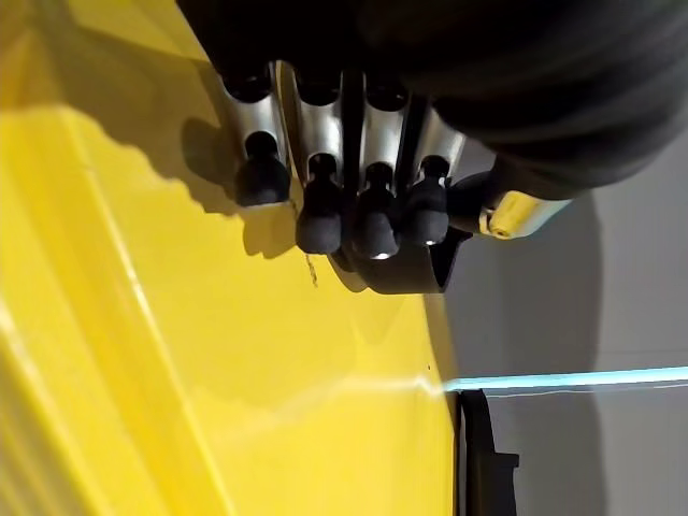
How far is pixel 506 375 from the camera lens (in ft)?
2.503

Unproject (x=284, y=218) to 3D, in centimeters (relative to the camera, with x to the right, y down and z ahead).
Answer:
(-2.4, -2.1, 11.8)

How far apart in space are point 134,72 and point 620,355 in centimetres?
88.7

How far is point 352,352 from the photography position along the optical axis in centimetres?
15.8

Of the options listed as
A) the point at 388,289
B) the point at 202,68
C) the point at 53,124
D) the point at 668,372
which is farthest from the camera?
the point at 668,372

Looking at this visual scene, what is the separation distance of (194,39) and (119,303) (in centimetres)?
8.1

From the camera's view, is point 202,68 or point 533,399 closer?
point 202,68

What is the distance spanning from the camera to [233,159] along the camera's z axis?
9.7cm

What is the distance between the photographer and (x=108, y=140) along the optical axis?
0.264ft

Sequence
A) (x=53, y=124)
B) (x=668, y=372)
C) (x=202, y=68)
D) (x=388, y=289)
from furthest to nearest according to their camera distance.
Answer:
1. (x=668, y=372)
2. (x=388, y=289)
3. (x=202, y=68)
4. (x=53, y=124)

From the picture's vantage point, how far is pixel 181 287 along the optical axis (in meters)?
0.081

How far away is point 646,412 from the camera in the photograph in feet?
2.334

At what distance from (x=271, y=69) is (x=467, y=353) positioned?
783 millimetres

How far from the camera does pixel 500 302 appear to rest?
722 millimetres

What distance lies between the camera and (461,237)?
18.7 centimetres

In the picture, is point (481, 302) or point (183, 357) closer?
point (183, 357)

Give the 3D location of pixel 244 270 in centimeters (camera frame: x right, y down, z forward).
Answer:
(-3.2, -0.3, 9.9)

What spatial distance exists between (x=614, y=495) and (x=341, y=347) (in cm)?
99.5

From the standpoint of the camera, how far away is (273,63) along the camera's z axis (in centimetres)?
7.4

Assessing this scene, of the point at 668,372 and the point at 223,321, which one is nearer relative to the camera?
the point at 223,321

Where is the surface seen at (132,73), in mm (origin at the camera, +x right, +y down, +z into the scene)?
(-56, -53, 86)

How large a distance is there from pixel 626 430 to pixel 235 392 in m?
0.945

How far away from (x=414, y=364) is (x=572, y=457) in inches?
30.68
